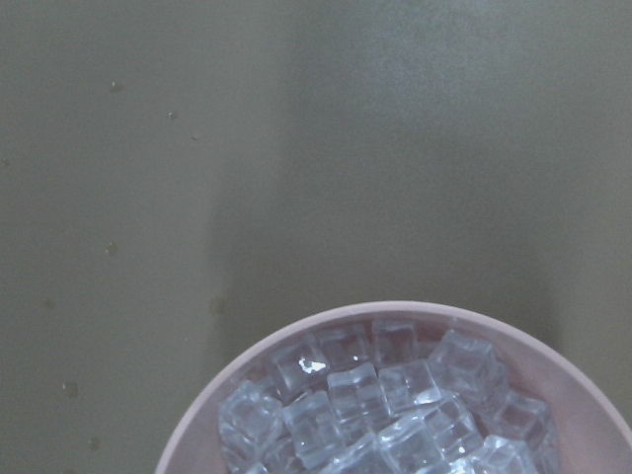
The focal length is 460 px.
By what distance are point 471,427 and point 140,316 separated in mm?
197

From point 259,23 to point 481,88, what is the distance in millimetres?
143

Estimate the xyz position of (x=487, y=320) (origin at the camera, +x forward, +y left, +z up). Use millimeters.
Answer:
(176, -66, -33)

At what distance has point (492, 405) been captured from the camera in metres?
0.217

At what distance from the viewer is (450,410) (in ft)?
0.704

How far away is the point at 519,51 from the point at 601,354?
18.7 centimetres

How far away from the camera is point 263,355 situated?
20.2 cm

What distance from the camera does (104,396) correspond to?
27.9cm

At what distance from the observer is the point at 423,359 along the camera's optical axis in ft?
0.708

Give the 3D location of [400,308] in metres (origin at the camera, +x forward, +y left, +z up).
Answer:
(0.178, -0.032, -0.029)

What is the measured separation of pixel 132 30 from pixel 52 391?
9.11 inches

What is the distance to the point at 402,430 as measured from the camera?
0.693ft

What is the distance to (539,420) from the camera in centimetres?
21.5

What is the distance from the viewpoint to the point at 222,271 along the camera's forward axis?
28.0 cm

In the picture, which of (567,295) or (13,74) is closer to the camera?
(567,295)

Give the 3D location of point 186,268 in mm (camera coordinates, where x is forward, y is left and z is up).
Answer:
(281, 81, -20)

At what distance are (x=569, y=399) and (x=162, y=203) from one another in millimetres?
239

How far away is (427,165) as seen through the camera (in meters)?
0.276
